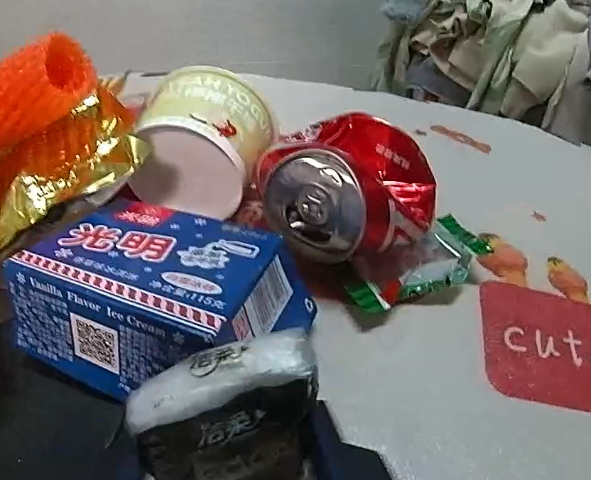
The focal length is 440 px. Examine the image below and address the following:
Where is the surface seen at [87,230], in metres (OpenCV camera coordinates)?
(-0.083, -0.006, 0.163)

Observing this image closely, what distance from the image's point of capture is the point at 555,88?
0.568 meters

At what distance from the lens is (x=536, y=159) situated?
1.218 feet

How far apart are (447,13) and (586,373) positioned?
2.615ft

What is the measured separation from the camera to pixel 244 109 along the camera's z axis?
233 millimetres

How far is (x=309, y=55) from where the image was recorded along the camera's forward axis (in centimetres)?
110.4

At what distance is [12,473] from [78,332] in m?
0.057

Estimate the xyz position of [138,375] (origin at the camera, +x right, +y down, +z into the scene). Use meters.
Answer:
(-0.051, 0.044, 0.131)

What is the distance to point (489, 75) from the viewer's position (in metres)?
0.630

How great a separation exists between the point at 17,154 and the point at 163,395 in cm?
17.2

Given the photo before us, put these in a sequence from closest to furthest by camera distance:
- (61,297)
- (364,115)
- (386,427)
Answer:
(61,297)
(386,427)
(364,115)

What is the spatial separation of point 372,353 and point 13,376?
6.01 inches

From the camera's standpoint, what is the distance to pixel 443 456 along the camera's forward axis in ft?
0.485

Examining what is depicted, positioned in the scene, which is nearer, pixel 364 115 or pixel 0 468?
pixel 0 468

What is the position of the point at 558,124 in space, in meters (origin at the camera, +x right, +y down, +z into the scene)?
(0.416, -0.194, 0.582)

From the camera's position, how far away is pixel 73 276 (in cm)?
13.0

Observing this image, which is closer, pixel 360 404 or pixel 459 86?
pixel 360 404

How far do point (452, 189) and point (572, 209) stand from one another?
11.2 cm

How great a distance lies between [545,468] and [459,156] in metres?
0.267

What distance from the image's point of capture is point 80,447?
0.121 metres

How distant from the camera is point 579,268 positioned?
0.246 m

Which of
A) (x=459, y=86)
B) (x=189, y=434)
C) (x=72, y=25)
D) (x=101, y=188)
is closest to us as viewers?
(x=189, y=434)
